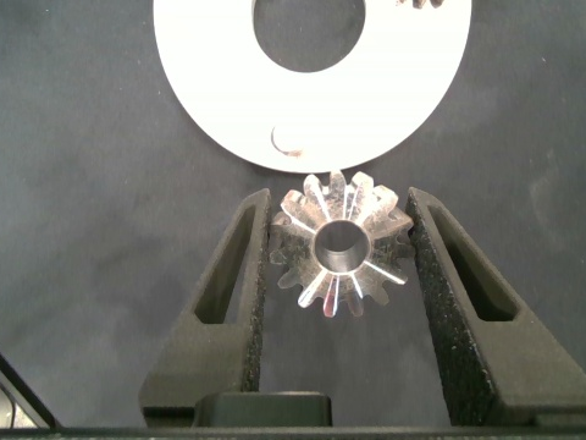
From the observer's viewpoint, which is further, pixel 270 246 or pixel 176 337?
pixel 270 246

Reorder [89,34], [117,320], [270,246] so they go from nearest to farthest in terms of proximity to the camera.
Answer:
[270,246] → [89,34] → [117,320]

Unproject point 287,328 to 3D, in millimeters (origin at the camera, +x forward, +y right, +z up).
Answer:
(204, -3, -56)

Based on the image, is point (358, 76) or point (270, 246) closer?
point (270, 246)

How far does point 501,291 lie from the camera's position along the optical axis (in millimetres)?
82

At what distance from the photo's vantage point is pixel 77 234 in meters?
0.208

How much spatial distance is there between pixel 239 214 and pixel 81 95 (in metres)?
0.139

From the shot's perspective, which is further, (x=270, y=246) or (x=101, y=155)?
(x=101, y=155)

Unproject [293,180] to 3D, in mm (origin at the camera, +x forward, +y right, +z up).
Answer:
(191, 0, 19)

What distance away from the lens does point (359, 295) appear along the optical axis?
113 millimetres

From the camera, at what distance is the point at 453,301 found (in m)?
0.081

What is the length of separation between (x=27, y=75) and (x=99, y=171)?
0.058 m

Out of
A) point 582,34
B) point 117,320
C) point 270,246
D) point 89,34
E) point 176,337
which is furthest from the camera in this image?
point 117,320

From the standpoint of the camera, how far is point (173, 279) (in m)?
0.207

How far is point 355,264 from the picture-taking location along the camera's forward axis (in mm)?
111

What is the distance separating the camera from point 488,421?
6.6cm

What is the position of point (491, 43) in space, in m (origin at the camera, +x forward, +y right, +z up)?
(0.171, 0.087, 0.077)

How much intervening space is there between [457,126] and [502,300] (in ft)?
0.386

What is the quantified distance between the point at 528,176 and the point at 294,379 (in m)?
0.152

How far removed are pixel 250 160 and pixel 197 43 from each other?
0.185 feet

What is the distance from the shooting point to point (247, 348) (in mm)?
72

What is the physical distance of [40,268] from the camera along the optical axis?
0.213 meters

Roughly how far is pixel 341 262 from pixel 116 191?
138mm
